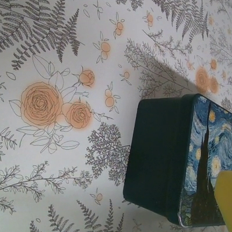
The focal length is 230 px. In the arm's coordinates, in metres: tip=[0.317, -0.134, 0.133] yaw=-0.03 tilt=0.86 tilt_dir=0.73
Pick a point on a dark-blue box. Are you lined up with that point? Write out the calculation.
Dark-blue box: pixel (173, 158)
Spot straight below the gripper: (10, 153)
Offset right in the picture ≈ 0.135 m
Offset up in the picture ≈ -0.012 m
Picture right, in the arm's axes = (cos(yaw), sin(yaw)) = (cos(-0.03), sin(-0.03)) = (1.000, -0.030)
Picture up, in the arm's axes = (-sin(yaw), cos(yaw)) = (0.030, 1.000)
Move = offset right · picture right + offset up · picture up = 0.135 · (1.000, -0.030) + (-0.012) · (0.030, 1.000) = (0.135, -0.016) m
Target = tip + move = (0.317, -0.134) + (0.135, -0.016) = (0.452, -0.150) m
Length of the move = √(0.135² + (-0.016)²) = 0.136 m
Lined up (within 0.02 m)? 0.136 ≥ 0.02, so no
